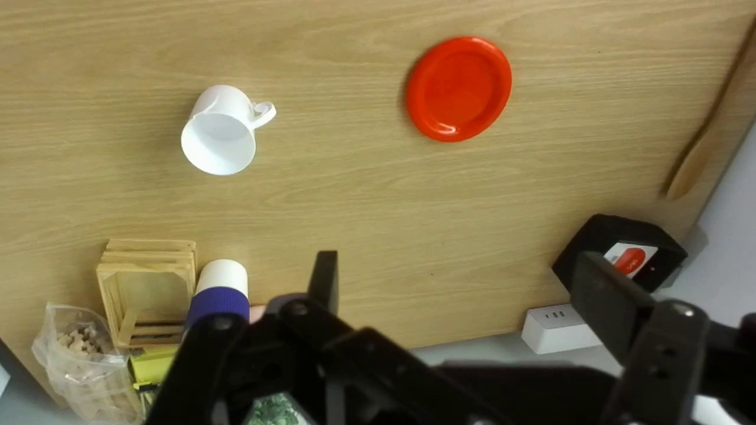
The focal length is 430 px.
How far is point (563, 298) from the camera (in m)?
0.862
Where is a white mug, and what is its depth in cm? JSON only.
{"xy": [221, 126], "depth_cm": 44.3}
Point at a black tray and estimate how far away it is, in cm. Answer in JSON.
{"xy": [614, 229], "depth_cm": 71.1}
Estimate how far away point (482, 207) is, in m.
0.669
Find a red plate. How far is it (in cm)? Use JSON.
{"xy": [459, 88], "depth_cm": 53.5}
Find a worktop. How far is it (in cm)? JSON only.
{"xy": [354, 200], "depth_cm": 61.5}
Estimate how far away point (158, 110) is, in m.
0.487
